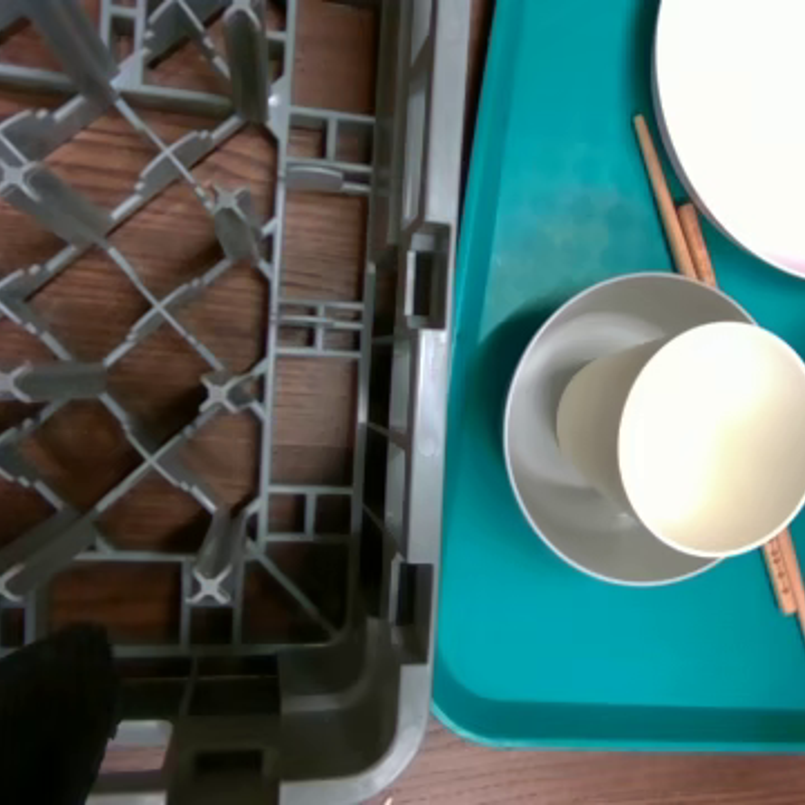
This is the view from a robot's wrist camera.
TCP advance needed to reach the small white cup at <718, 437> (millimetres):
140
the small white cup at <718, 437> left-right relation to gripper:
right
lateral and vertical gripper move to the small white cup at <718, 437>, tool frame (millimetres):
right 84 / down 43
